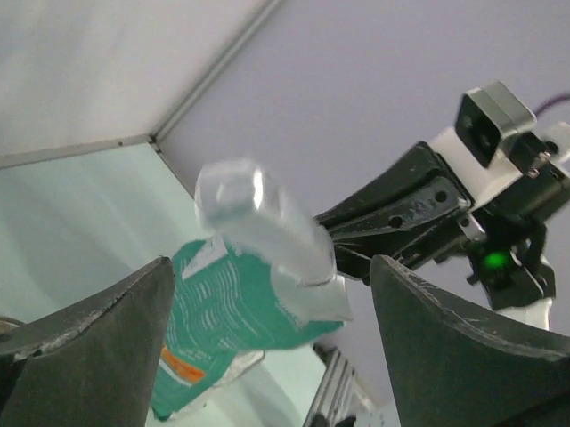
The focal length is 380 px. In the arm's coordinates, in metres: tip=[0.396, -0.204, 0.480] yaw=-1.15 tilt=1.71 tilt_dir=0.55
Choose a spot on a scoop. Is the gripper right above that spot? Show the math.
Scoop: pixel (262, 219)
Spot straight below the gripper: below the picture
Offset right in the picture ~ -0.017 m
Offset up in the picture ~ 0.000 m
Picture right, in the arm's axes = (cos(yaw), sin(yaw)) = (cos(-1.15), sin(-1.15)) = (0.408, -0.913)
Picture up, in the arm's axes = (-sin(yaw), cos(yaw)) = (0.913, 0.408)
Move = offset right * picture right + offset up * picture up = -0.017 * (0.408, -0.913) + 0.000 * (0.913, 0.408) = (-0.007, 0.016) m
Goal = tip + move = (0.396, -0.204) + (-0.007, 0.016) = (0.389, -0.188) m
Length of the move = sqrt((-0.007)**2 + 0.016**2) = 0.017 m
Lined up (within 0.02 m)? 0.017 < 0.02, so yes
